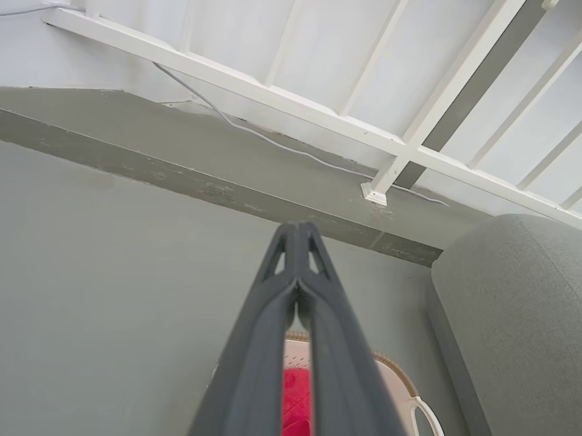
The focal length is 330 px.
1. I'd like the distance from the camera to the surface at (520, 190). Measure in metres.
0.925 metres
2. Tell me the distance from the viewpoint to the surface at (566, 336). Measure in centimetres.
44.1 centimetres
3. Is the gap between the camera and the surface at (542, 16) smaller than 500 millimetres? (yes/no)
no
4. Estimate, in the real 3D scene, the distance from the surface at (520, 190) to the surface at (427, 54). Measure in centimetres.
46.5 centimetres
